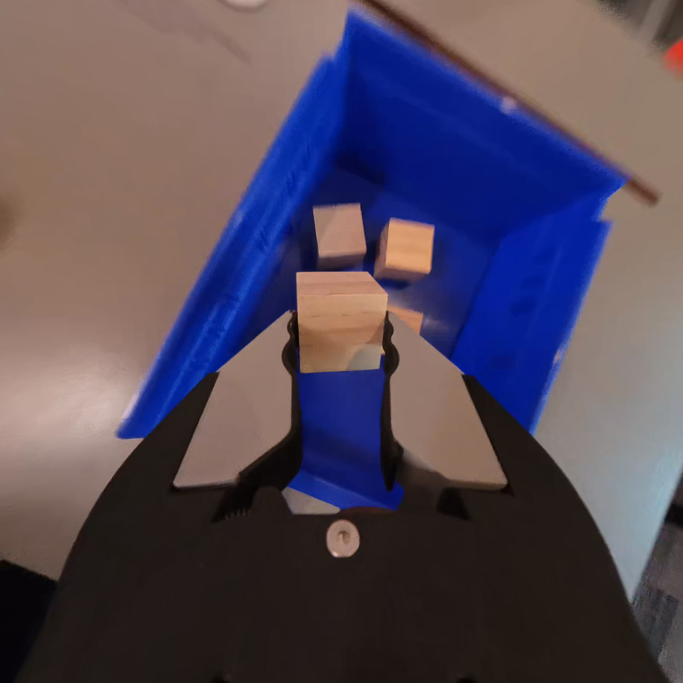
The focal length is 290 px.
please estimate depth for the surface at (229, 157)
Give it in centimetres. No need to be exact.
Approximately 26 centimeters.
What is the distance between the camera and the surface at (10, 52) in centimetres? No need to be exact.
Approximately 24 centimeters.
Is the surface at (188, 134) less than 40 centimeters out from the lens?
Yep.
